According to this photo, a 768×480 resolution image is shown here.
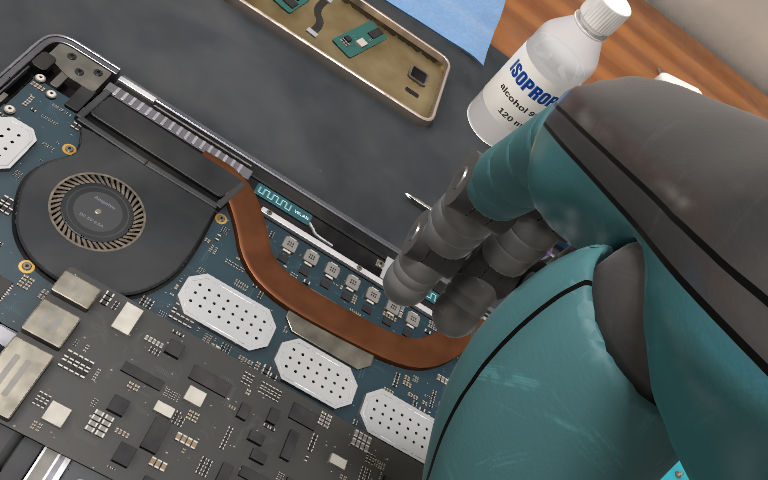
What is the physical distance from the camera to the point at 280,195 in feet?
1.158

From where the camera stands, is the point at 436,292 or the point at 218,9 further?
the point at 218,9

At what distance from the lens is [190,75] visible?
0.377m

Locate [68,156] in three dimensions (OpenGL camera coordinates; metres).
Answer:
(-0.130, 0.034, -0.301)

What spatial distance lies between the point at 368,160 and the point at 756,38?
0.541 meters

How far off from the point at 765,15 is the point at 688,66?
100 millimetres

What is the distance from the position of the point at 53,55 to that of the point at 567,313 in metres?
0.303

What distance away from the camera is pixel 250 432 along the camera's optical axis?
27.6 cm

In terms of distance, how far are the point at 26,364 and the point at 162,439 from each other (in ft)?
0.172

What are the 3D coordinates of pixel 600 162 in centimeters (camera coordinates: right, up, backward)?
(3.1, 1.1, -10.5)

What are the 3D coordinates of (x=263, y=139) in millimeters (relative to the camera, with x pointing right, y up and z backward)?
(-63, 52, -380)

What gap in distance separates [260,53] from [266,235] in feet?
0.435

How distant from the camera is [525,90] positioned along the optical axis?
0.440m

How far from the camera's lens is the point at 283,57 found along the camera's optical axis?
0.421 metres

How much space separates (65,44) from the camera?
1.080 feet

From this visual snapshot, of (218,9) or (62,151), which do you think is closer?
(62,151)

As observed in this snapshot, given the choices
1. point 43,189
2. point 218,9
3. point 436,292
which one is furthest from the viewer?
point 218,9

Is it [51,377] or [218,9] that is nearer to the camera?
[51,377]

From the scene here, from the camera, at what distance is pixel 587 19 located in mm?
410

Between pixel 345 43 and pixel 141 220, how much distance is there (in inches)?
7.88

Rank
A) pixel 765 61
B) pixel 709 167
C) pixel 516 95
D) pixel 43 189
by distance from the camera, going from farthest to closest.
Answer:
pixel 765 61 > pixel 516 95 > pixel 43 189 > pixel 709 167

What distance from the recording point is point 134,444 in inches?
10.03

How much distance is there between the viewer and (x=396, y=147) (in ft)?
1.412
